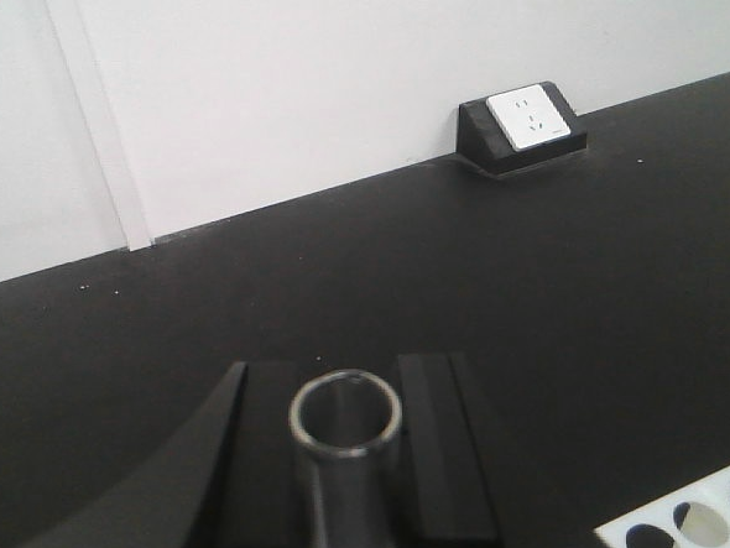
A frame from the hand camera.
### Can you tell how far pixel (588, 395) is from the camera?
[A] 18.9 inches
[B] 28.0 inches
[A]

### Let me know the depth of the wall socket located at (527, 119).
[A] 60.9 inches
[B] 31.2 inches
[B]

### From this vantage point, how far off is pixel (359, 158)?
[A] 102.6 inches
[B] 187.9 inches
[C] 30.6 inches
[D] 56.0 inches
[C]

